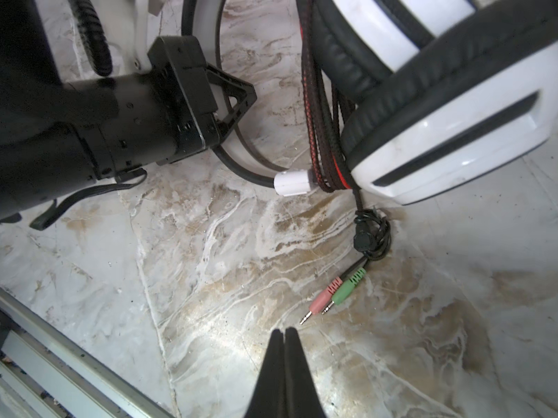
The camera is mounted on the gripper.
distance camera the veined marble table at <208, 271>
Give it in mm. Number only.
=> 228
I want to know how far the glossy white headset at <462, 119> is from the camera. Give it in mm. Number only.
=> 79
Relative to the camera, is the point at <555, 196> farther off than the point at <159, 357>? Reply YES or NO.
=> NO.
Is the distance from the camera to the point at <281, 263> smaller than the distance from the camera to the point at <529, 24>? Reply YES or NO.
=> NO.
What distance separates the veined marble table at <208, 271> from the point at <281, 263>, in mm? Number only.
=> 72
